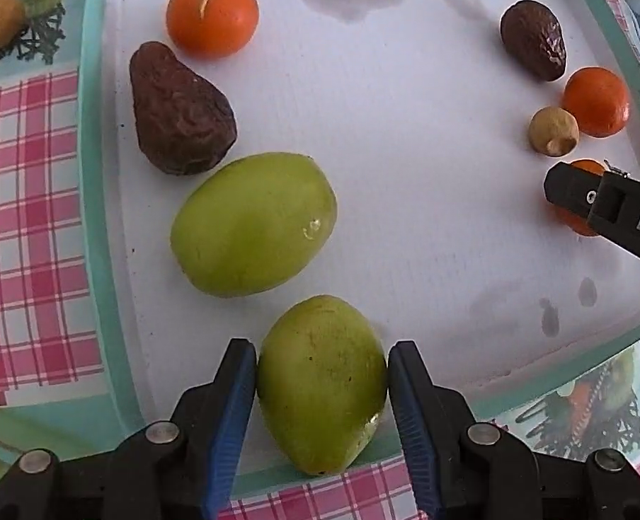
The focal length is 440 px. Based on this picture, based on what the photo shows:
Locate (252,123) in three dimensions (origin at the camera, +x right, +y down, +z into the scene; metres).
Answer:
(-0.026, -0.052, 0.159)

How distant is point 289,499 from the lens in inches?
5.49

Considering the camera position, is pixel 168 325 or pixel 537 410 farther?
pixel 537 410

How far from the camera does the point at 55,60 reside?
0.480 feet

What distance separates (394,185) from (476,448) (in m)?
0.116

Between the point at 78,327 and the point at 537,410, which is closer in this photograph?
the point at 78,327

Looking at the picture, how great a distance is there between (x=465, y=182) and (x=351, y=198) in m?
0.053

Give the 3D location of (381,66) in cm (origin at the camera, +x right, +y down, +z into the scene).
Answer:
(2.7, -8.6, 17.8)

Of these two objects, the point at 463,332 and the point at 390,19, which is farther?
the point at 390,19

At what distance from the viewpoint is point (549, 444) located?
0.168 m

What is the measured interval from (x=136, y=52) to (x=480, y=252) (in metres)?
0.157

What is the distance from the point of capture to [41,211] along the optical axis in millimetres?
137

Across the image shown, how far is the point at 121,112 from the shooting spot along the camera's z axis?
0.147 metres

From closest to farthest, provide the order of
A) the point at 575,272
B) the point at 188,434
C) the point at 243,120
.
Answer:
1. the point at 188,434
2. the point at 243,120
3. the point at 575,272

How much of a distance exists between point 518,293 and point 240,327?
117 mm

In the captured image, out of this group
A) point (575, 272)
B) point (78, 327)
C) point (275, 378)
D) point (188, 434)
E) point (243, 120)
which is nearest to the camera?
point (188, 434)

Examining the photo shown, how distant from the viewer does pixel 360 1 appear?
183 millimetres

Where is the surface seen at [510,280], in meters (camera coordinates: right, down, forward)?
(0.082, 0.010, 0.175)

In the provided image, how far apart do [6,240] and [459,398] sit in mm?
157

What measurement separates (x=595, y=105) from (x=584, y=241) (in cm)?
7.1

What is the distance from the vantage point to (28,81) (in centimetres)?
14.2

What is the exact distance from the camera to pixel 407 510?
14.7 cm

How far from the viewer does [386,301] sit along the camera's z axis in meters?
0.160
